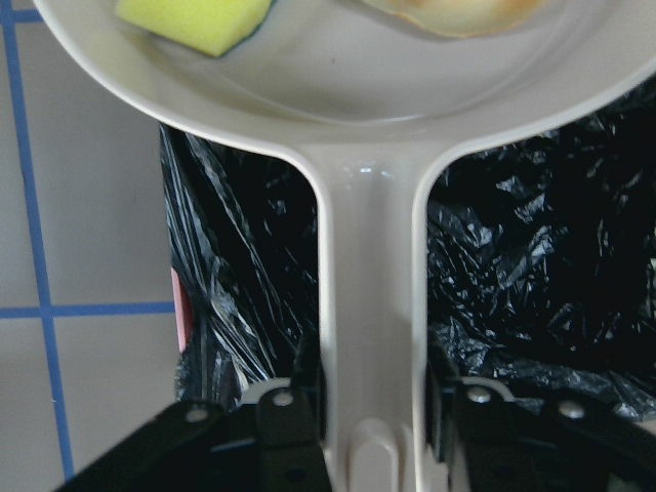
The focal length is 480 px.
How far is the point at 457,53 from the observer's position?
18.8cm

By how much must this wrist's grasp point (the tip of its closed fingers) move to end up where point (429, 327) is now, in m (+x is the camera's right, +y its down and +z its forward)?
(0.056, 0.021, 0.186)

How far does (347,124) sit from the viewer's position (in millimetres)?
191

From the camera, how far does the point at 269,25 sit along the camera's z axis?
0.617 feet

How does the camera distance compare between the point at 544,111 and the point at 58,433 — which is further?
the point at 58,433

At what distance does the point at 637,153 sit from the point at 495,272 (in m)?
0.12

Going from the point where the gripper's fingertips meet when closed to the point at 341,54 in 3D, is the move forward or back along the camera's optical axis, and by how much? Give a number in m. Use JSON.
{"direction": "forward", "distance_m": 0.030}

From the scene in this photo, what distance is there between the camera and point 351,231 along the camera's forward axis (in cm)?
13.9

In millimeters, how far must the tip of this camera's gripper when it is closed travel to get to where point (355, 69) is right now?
112

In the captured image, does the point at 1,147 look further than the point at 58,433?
No

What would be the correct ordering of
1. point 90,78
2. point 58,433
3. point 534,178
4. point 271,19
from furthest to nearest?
point 58,433
point 90,78
point 534,178
point 271,19

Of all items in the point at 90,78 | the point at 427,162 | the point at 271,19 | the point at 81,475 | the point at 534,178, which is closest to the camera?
the point at 81,475

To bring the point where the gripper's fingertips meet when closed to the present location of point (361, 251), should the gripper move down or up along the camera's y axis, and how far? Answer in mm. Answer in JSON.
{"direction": "up", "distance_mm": 37}

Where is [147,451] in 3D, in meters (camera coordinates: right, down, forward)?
(-0.037, 0.040, 0.093)

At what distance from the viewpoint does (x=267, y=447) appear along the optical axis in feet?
0.29

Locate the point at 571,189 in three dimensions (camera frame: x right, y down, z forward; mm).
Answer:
(167, -39, 340)

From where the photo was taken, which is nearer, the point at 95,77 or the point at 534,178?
the point at 95,77

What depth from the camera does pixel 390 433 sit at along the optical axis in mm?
137

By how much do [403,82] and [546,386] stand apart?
0.23 metres

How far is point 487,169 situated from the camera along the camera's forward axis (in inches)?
13.75

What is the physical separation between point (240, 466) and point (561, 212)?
30.9 centimetres

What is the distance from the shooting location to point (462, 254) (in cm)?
35.6

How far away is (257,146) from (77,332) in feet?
1.11

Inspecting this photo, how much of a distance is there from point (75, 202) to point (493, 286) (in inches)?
13.17

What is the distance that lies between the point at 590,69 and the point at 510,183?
0.622 ft

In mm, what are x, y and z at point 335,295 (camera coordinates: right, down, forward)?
(0, 15, 138)

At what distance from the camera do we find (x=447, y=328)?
34.4cm
